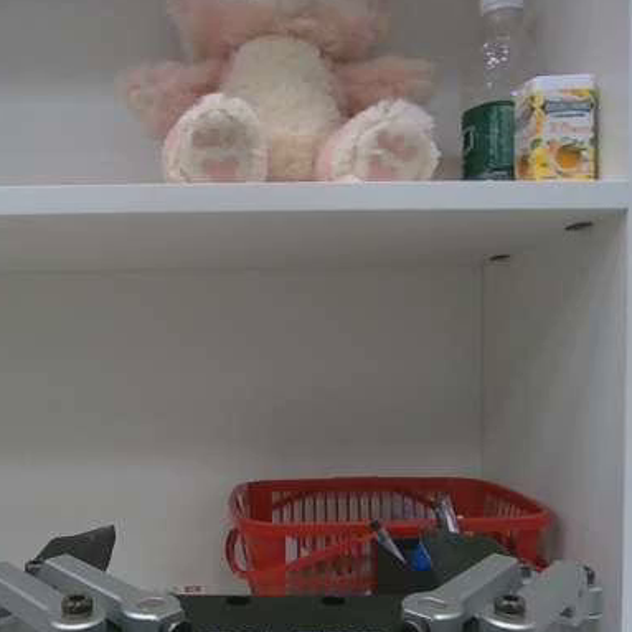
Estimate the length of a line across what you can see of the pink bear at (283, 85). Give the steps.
Real span ≈ 24.2 cm
Opposite edges: (127, 87), (431, 84)
Span in pixels = √((431 - 127)² + (87 - 84)²) = 304 px
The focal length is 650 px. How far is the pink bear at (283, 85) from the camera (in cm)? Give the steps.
Depth = focal length · real span / span in pixels = 650 · 24.2 / 304 = 51.7 cm
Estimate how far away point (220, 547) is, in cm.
65.4
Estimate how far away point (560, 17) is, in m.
0.483
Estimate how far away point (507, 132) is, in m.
0.487
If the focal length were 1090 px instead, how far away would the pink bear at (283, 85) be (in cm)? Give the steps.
Depth = focal length · real span / span in pixels = 1090 · 24.2 / 304 = 86.8 cm
